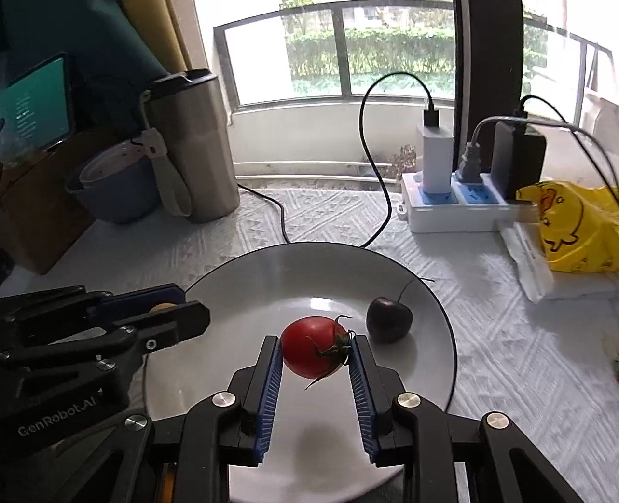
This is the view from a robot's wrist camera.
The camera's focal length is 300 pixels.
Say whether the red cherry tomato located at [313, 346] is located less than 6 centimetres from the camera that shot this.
No
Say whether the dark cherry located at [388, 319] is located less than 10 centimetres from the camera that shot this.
No
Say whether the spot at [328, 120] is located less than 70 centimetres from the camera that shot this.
No
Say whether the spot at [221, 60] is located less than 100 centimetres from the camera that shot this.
No
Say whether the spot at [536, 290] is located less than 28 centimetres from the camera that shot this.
Yes
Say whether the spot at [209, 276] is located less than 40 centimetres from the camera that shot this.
Yes
